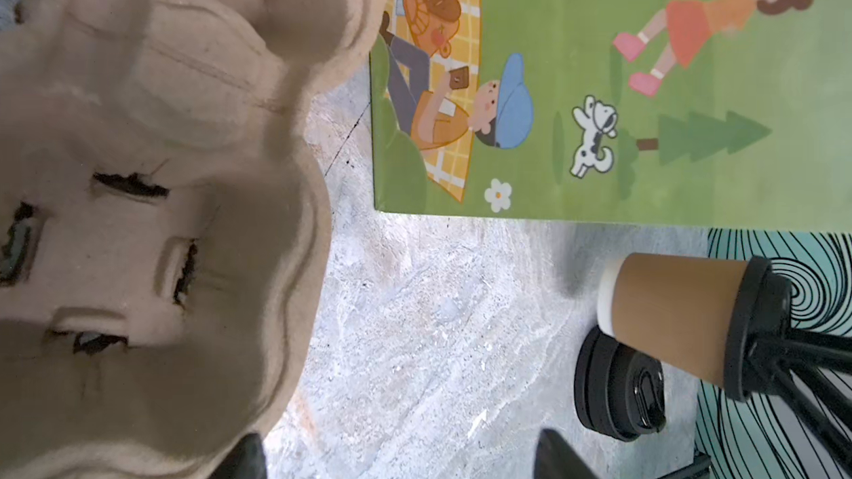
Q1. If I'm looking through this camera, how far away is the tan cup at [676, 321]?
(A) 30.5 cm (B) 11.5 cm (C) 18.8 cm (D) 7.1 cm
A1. (A)

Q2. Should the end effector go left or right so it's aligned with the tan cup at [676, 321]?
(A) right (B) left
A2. (A)

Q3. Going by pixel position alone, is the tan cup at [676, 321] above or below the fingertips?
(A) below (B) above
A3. (B)

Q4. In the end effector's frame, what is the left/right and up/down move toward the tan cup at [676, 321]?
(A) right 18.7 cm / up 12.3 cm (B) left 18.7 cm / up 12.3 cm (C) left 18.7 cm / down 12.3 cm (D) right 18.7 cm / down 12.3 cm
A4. (D)

